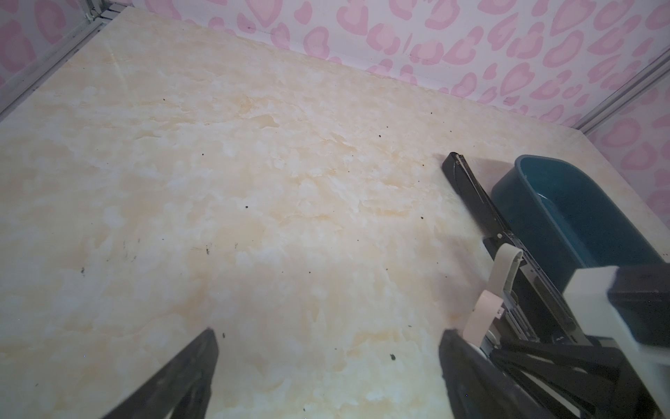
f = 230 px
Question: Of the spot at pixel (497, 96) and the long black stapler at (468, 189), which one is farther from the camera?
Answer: the spot at pixel (497, 96)

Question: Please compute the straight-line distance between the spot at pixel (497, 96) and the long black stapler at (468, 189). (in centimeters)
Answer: about 42.2 centimeters

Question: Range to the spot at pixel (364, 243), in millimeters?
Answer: about 281 millimeters

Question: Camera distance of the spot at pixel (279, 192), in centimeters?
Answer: about 28.9 centimeters

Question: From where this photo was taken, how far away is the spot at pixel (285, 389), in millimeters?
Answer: about 190 millimeters

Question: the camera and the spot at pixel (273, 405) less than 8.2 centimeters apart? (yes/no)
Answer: no

